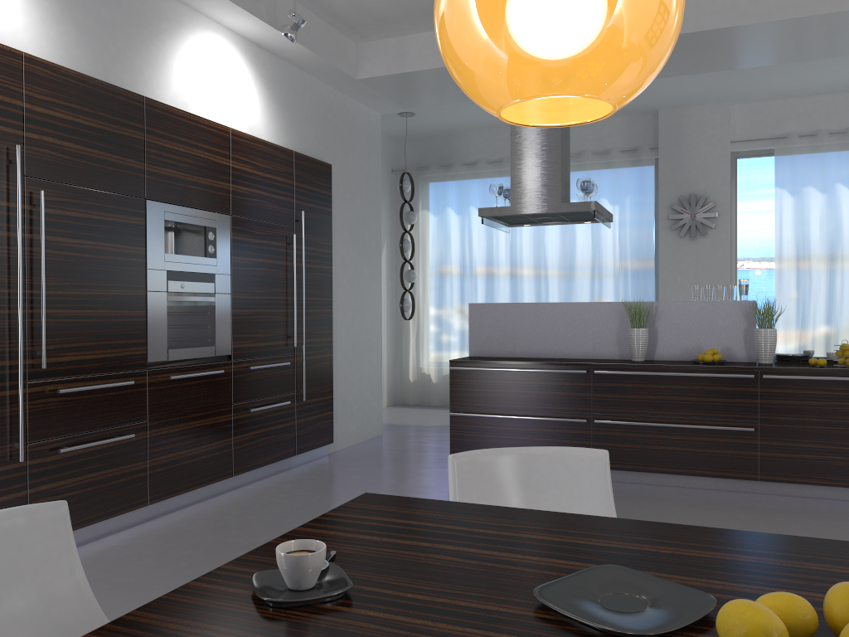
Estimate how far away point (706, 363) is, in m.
5.242
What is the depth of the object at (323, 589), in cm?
119.9
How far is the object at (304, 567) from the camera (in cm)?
120.6
